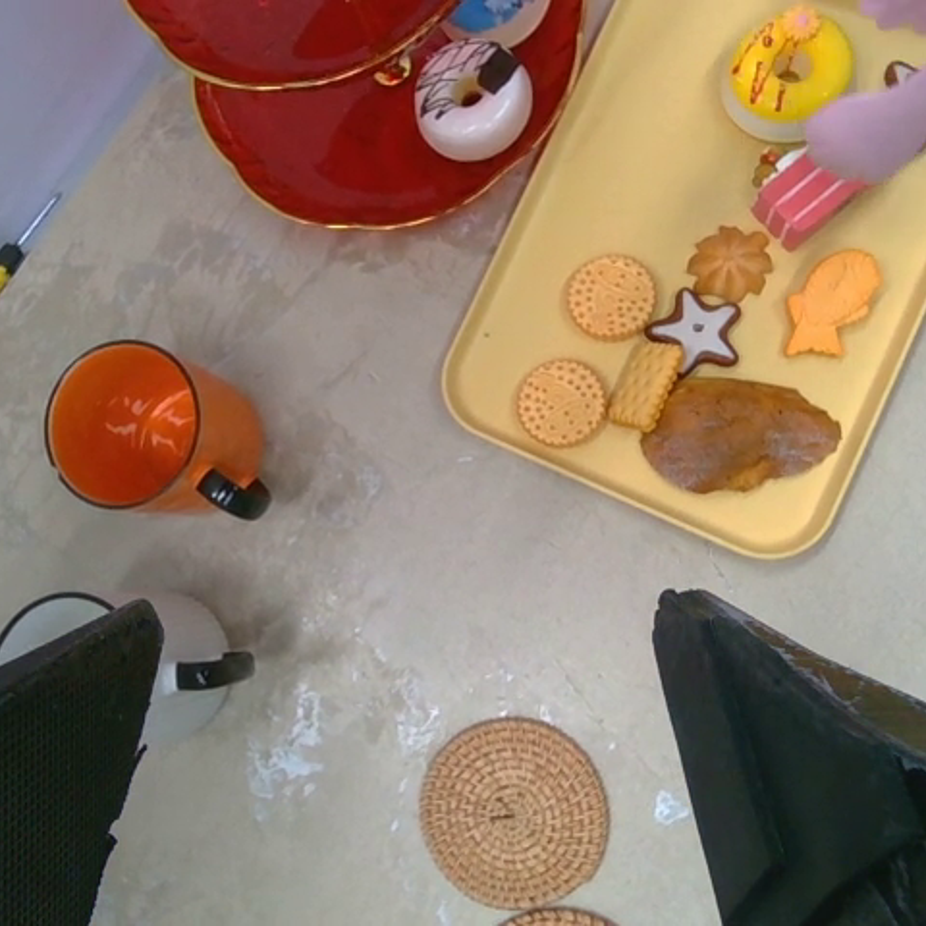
Query: If the star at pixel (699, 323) were nudged slightly to the right in the image, would the gap between it and the white mug at pixel (203, 666) in the photo shrink?
Options: yes | no
Result: no
Query: Reading the photo as a north-up map, which of the star or the white mug at pixel (203, 666) would you reach first when walking in from its southern edge?
Options: the star | the white mug
Result: the white mug
Query: For a person standing where the camera is and facing the same way, which hand, left or right, is nearer to the star?
Options: left | right
Result: right
Query: Which half of the photo would you search to find the orange mug at pixel (153, 433), right or left?
Options: right | left
Result: left
Query: Between the orange mug at pixel (153, 433) and the image centre, which has the smaller pixel x-coordinate, the object or the centre?
Options: the centre | the object
Result: the object
